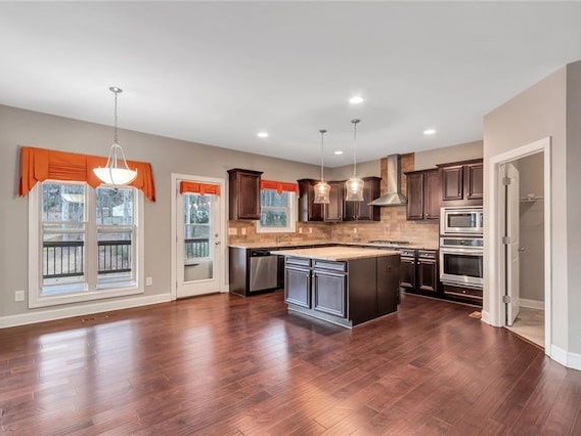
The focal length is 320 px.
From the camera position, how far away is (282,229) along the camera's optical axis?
7.15 meters

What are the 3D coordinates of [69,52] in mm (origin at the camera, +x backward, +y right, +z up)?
(-2728, -1863, 1393)

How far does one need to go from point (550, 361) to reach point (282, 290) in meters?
4.20

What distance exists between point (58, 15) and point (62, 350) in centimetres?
304

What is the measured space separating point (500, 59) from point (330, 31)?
159 centimetres

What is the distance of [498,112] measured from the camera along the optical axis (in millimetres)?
3784

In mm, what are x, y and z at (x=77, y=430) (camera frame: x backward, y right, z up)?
(-2054, -1352, -1348)

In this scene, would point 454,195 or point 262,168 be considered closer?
point 454,195

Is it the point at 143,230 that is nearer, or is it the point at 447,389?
the point at 447,389

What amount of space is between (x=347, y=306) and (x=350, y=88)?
2527 mm

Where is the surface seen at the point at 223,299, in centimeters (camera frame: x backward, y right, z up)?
(-553, -116, -141)

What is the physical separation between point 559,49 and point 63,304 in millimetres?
6180

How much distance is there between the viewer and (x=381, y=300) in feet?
14.2

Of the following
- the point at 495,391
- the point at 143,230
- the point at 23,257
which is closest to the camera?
the point at 495,391

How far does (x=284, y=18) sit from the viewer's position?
7.31 feet

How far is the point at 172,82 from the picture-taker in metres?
3.26

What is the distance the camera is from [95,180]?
460 centimetres

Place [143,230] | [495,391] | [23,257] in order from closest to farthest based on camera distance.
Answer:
[495,391], [23,257], [143,230]

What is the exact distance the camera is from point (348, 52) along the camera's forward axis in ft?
8.64

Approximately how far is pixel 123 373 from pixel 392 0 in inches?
140

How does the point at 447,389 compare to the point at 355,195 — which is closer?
the point at 447,389

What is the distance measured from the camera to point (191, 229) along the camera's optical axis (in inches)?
227

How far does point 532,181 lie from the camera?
4829mm
